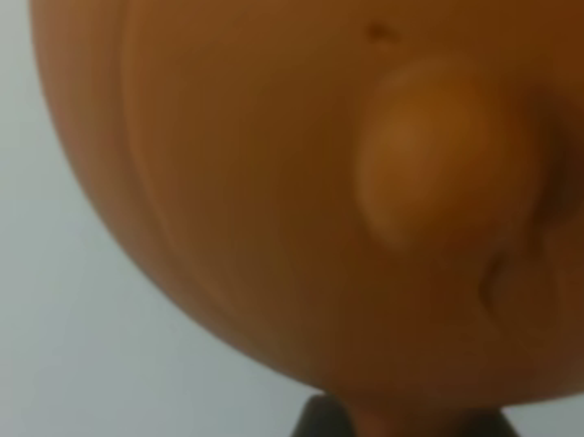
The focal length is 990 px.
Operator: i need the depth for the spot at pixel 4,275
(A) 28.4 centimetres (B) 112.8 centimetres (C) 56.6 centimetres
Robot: A
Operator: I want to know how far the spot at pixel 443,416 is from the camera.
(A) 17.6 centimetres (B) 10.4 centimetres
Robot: B
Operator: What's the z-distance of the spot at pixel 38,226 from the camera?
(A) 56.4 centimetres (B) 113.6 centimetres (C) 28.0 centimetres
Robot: C
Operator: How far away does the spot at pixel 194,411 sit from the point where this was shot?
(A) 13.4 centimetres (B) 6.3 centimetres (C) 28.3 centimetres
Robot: C
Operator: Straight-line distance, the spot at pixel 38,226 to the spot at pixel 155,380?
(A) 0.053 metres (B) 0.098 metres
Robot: A
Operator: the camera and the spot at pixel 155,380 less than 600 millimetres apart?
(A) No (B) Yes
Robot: B
